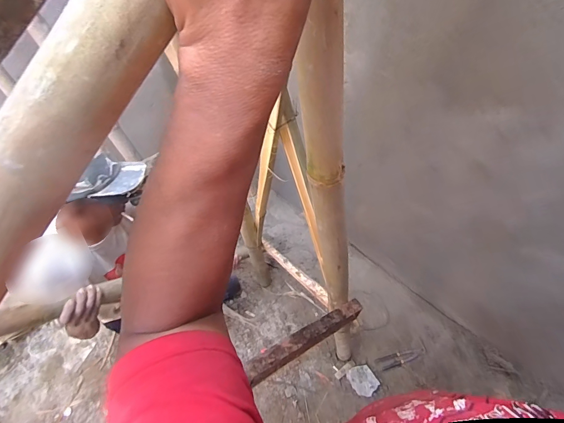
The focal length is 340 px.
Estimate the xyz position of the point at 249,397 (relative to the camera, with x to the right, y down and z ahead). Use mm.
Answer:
(-25, 147, 273)

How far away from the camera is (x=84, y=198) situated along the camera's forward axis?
0.94 m

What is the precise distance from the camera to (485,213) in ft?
3.85

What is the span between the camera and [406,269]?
153.5 centimetres

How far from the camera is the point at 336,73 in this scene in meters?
0.39

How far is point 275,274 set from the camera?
1739 mm

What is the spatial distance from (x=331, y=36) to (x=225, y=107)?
0.20 metres

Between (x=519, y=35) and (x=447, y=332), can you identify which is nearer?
(x=519, y=35)

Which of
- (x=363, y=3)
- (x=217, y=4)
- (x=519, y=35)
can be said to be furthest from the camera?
(x=363, y=3)

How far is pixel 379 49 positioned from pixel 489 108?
33.4 cm

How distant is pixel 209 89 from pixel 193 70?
0.01m

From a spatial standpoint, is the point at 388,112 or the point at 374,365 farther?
the point at 374,365

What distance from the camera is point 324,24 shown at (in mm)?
335

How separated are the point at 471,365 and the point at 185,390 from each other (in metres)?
1.57

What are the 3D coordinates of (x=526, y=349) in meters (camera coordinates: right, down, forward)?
(0.942, 0.530, 1.286)

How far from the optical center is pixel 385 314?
1553mm

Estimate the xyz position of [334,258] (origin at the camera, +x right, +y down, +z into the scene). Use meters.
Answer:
(0.111, 0.098, 0.709)

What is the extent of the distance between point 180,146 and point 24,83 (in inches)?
3.20

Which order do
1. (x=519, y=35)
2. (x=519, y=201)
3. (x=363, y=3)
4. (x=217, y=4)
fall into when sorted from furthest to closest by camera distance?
(x=519, y=201)
(x=363, y=3)
(x=519, y=35)
(x=217, y=4)

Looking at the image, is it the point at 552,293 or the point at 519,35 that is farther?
the point at 552,293

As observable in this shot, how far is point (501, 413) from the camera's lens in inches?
11.95

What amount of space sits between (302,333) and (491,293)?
3.048 ft

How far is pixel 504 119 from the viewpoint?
86.2 cm
